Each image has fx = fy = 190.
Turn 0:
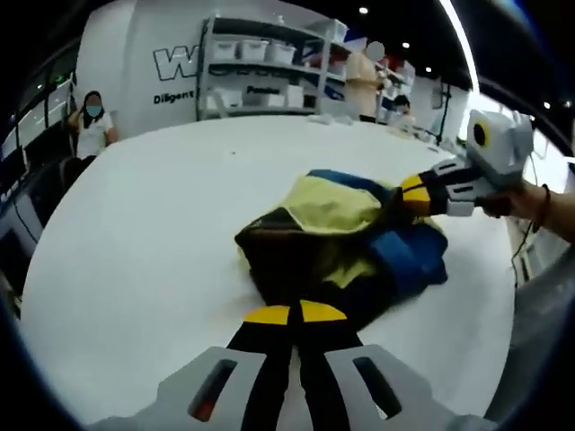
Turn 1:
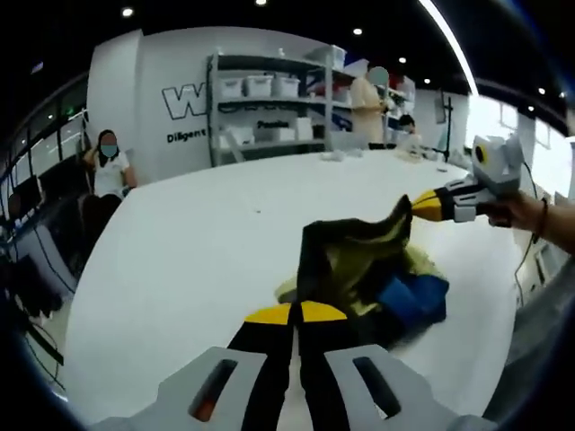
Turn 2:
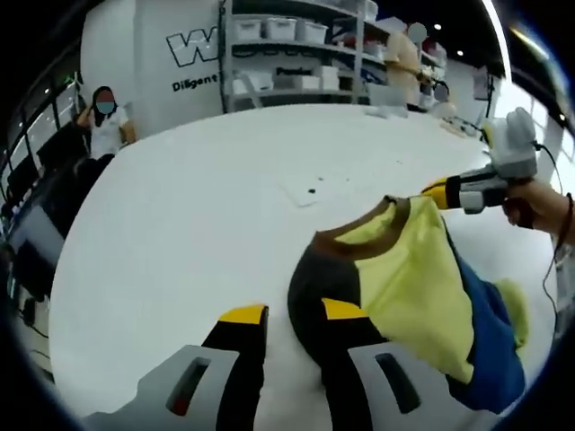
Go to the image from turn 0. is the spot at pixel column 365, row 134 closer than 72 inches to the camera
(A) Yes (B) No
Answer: A
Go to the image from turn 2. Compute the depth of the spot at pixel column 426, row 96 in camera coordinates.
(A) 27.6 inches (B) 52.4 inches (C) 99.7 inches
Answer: C
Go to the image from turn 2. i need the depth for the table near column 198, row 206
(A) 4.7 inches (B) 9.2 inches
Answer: B
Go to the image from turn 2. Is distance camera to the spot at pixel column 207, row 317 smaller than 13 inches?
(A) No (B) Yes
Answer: B
